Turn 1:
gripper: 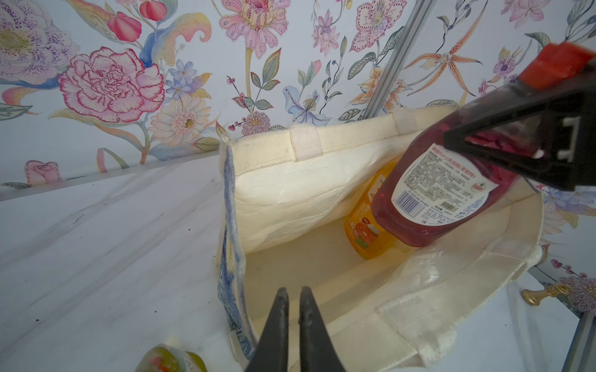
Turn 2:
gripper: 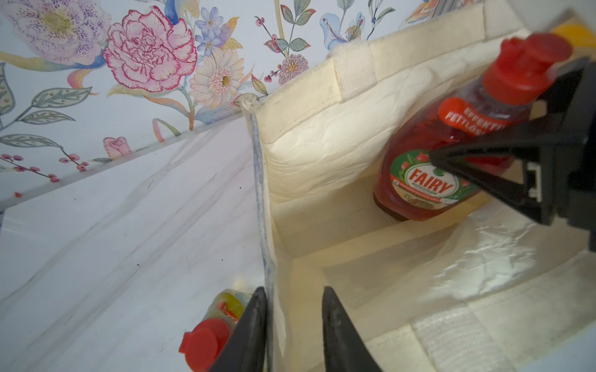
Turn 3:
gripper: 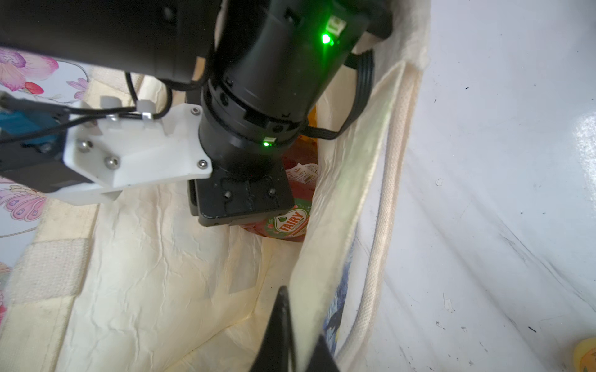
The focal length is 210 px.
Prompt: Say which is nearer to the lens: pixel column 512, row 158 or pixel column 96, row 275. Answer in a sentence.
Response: It looks like pixel column 96, row 275 is nearer.

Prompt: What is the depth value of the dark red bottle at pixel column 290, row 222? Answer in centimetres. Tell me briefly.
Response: Roughly 25.5 cm.

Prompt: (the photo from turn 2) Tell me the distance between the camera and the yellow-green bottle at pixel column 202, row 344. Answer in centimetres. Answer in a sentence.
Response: I'd estimate 13.3 cm.

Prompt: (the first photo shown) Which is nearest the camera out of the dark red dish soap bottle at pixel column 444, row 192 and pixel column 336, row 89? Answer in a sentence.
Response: Pretty sure it's the dark red dish soap bottle at pixel column 444, row 192.

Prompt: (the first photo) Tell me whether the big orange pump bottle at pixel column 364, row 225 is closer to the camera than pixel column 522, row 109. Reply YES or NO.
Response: NO

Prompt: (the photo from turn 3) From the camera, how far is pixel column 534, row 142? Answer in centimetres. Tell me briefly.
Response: 23.2 cm or so.

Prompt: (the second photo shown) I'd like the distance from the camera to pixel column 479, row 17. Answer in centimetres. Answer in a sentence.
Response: The camera is 19.0 cm from pixel column 479, row 17.

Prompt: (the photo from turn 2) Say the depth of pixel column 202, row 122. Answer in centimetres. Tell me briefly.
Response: Looks like 51.3 cm.

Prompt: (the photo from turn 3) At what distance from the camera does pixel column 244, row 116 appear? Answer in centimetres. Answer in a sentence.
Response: It's about 9.9 cm away.

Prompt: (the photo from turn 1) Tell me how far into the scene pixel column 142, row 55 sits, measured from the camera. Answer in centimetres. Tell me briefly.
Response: About 36.5 cm.

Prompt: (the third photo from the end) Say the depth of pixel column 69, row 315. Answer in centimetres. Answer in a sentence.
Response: I'd estimate 29.0 cm.

